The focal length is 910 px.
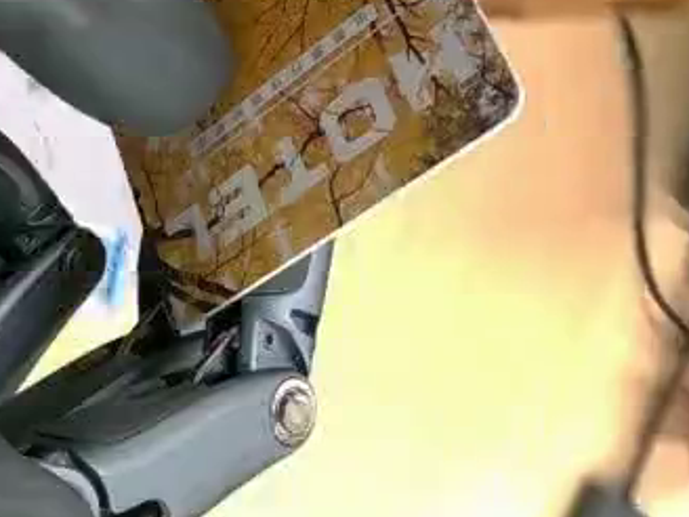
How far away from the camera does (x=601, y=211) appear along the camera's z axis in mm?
464

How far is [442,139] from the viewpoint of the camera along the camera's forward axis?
115 millimetres

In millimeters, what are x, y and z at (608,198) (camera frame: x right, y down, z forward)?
(127, -30, 465)

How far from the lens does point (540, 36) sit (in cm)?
41.2

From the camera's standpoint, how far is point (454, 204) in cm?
40.1

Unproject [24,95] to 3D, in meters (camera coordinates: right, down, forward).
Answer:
(-0.094, -0.048, 0.255)

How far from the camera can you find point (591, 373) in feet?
1.591

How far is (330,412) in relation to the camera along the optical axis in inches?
14.84

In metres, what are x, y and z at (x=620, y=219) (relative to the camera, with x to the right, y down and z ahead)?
(0.136, -0.020, 0.474)

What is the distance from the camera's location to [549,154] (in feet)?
1.415

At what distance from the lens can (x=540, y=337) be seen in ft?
1.491

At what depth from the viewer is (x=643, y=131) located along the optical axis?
46.6 cm
